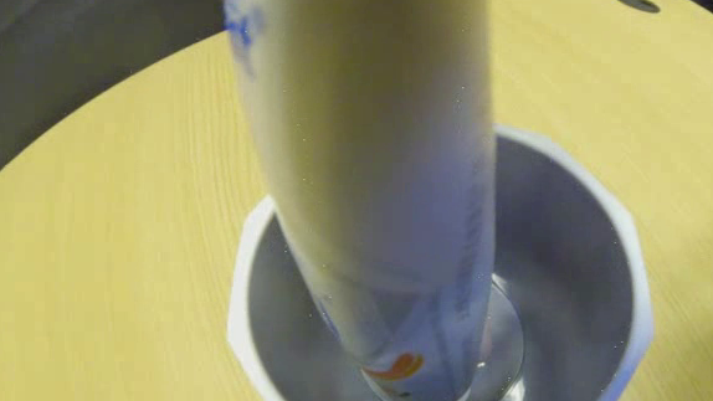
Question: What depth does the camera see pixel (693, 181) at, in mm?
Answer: 178 mm

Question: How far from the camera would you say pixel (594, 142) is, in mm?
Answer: 203 mm

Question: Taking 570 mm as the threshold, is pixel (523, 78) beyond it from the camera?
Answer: nope

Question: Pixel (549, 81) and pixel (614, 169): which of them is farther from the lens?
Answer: pixel (549, 81)

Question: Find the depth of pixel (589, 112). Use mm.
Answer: 218 mm

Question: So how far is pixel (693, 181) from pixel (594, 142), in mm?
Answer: 72 mm

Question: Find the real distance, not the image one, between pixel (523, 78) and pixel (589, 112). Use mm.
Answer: 51 mm

